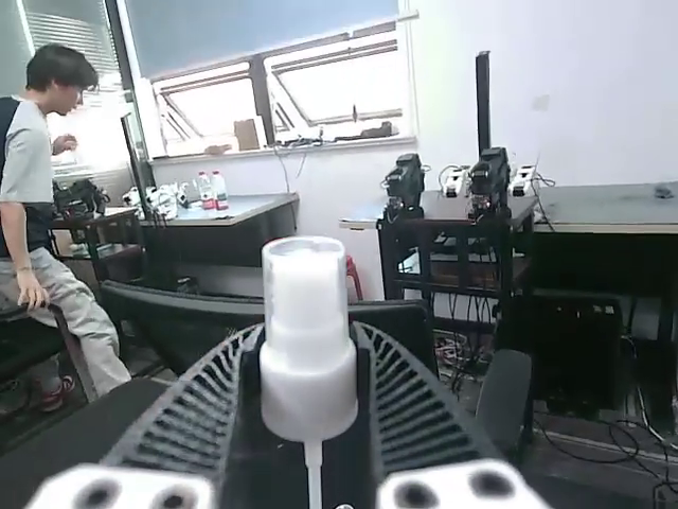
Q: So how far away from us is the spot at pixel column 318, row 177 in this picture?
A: ~258 centimetres
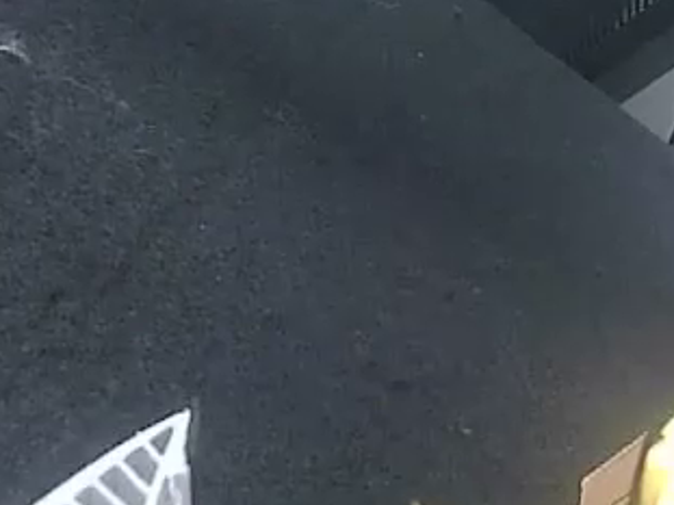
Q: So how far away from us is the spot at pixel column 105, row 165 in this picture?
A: ~26 centimetres
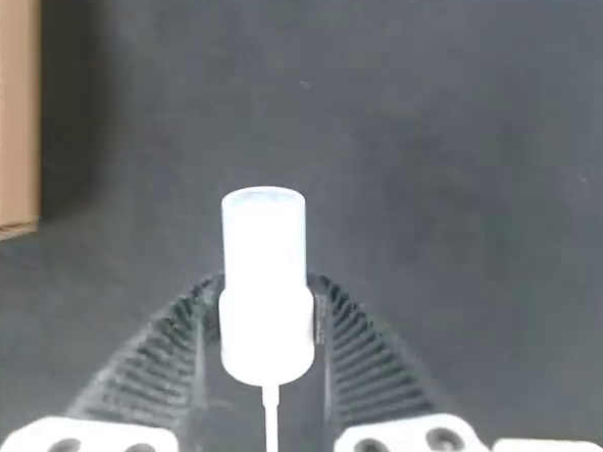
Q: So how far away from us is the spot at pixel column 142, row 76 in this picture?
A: ~24 centimetres
